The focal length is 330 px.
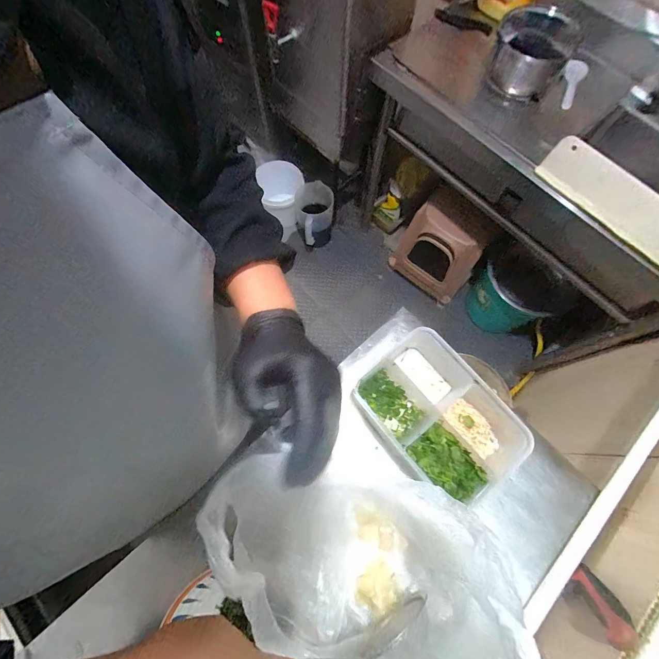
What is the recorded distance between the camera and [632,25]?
0.703 metres

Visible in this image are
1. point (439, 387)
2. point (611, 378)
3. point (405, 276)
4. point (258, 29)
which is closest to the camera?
point (439, 387)

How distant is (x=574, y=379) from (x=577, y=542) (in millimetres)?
688

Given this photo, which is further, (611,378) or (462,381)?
(611,378)

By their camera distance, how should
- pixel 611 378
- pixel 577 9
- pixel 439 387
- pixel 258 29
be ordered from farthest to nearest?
pixel 258 29 > pixel 611 378 > pixel 577 9 > pixel 439 387

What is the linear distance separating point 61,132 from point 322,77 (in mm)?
1009

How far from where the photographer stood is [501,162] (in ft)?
2.525

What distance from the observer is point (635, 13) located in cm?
68.2

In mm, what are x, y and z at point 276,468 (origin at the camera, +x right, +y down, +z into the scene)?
(-37, 99, 233)

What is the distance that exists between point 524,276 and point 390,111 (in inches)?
25.00

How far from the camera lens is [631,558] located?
1.354 ft

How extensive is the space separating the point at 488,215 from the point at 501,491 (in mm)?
780

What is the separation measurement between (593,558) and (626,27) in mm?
1039

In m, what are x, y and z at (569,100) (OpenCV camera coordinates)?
(0.584, -0.555, 0.796)

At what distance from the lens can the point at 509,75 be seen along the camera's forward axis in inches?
29.10

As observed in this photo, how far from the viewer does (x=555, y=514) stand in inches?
18.98

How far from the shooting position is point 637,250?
666 mm

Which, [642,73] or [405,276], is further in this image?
[405,276]

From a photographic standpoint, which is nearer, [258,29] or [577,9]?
[577,9]

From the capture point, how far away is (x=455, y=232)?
111.0 cm

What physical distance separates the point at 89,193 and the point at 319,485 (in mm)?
345

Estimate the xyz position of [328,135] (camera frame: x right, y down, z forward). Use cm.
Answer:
(0.0, -63.1, 107.8)

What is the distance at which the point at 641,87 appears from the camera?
748mm
